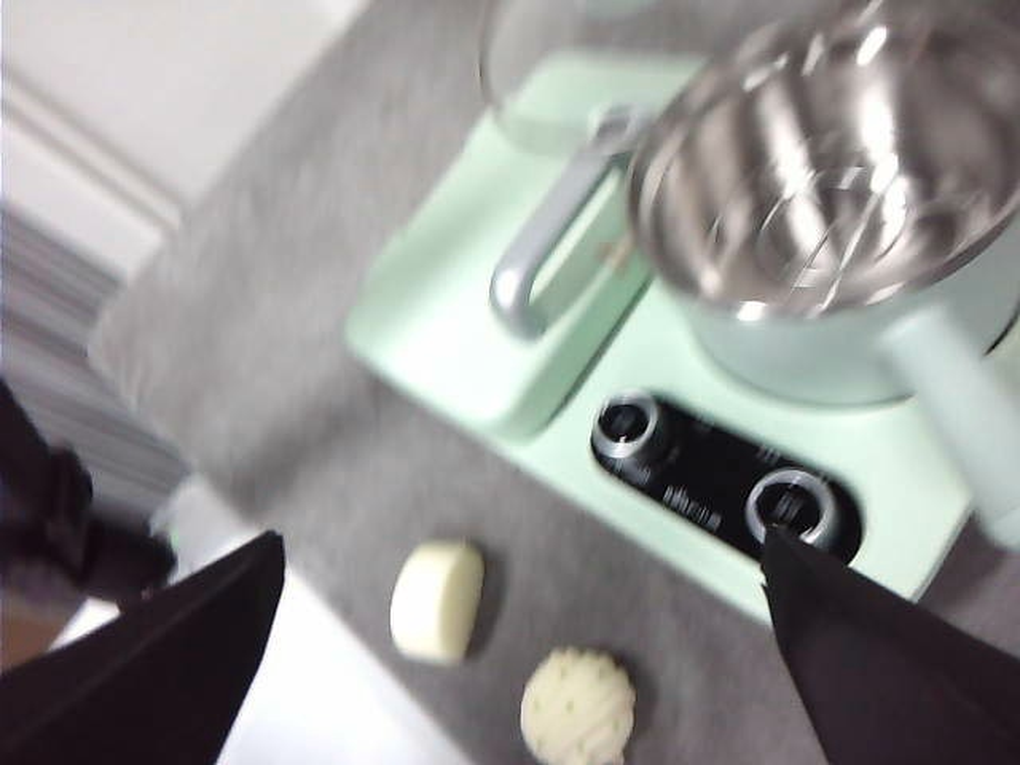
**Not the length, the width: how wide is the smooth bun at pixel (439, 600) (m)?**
0.049 meters

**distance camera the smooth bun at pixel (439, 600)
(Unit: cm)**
38.9 centimeters

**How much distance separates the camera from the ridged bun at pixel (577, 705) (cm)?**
34.0 centimeters

